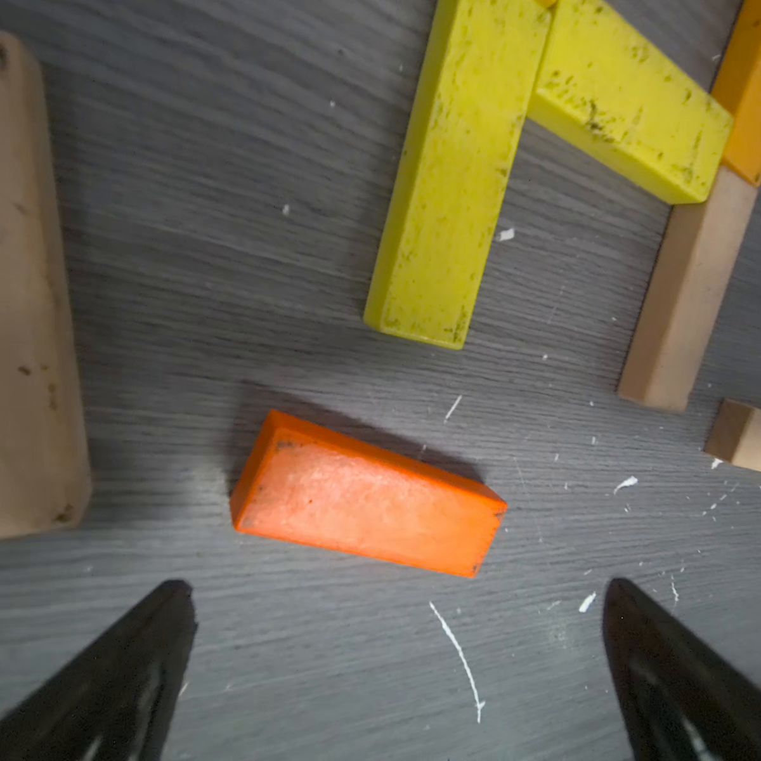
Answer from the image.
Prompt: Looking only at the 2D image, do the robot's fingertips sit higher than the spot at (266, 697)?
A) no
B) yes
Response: B

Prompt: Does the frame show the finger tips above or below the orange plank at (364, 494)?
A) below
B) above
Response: A

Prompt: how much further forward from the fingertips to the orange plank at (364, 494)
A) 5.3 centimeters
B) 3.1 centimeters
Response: B

